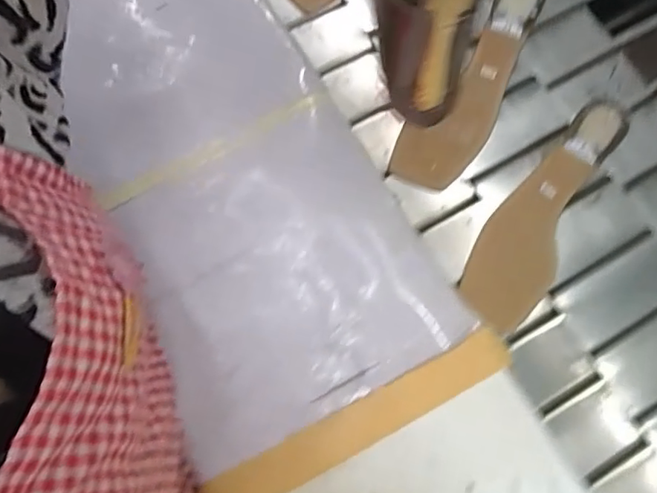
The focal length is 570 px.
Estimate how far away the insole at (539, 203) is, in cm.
52.0
